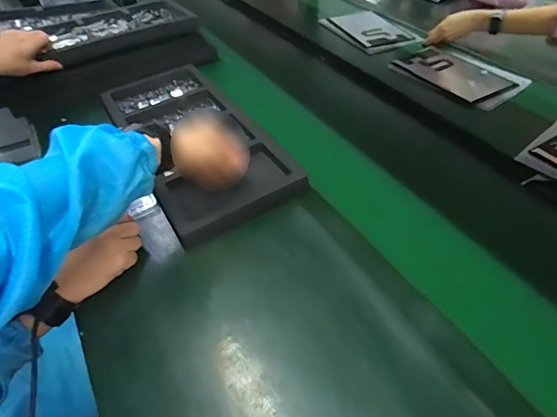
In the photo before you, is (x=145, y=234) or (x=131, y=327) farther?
(x=145, y=234)

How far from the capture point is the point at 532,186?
0.64 meters

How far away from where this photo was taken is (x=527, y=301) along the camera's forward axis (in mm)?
508

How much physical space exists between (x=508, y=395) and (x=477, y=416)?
0.125ft

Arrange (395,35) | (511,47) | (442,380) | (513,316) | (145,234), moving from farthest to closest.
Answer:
(511,47) → (395,35) → (145,234) → (513,316) → (442,380)

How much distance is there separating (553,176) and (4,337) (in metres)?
0.82

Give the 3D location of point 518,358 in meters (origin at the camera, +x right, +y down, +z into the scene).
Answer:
(0.290, 0.181, 0.464)

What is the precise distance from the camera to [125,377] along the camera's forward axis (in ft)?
1.55

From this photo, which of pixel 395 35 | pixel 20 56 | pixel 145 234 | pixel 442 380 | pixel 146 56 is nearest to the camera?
pixel 442 380

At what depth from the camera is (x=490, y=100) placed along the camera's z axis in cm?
82.5

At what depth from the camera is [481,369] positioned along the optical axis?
41.5 centimetres

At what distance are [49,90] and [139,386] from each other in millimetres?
694

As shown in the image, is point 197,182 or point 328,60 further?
point 328,60

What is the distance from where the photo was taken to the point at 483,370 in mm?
413

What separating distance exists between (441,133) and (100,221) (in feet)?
2.18

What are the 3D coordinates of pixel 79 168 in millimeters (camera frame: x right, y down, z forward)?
(-200, -40, 387)

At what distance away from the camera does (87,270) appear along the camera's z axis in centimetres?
50.2

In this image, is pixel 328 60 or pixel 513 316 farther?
pixel 328 60

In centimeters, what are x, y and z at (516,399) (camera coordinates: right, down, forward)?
(23.8, 19.2, 38.5)

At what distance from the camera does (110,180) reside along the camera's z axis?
1.360ft

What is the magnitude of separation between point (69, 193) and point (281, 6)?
4.430 feet

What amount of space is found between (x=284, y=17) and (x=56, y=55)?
92.0 cm

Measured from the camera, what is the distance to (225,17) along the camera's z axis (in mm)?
1372
